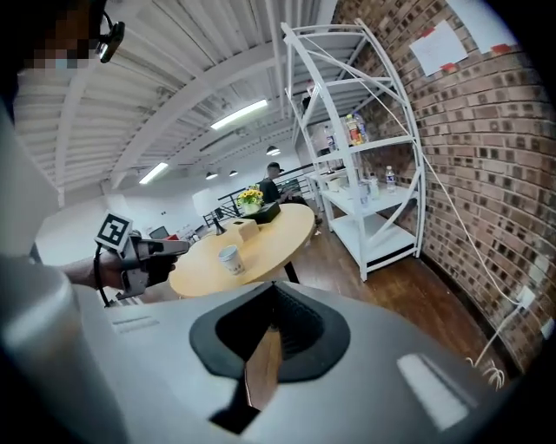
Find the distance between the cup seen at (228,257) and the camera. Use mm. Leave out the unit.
390
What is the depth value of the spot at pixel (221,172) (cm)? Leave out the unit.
439.7
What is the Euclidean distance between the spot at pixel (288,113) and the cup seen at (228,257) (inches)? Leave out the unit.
149.8
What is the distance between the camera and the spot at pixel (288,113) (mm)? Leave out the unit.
2847
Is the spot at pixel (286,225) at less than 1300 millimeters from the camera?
Yes
